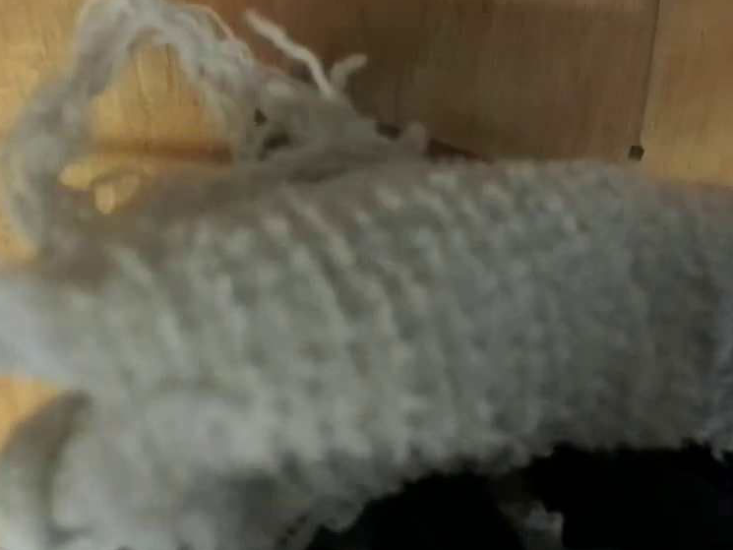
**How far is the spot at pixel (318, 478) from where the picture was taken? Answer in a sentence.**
The spot at pixel (318, 478) sits 9.9 cm from the camera.

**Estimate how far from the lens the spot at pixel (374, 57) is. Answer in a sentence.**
Along the camera's viewing axis, the spot at pixel (374, 57) is 23.6 cm out.

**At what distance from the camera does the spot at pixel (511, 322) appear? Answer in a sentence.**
The depth of the spot at pixel (511, 322) is 10.0 cm.

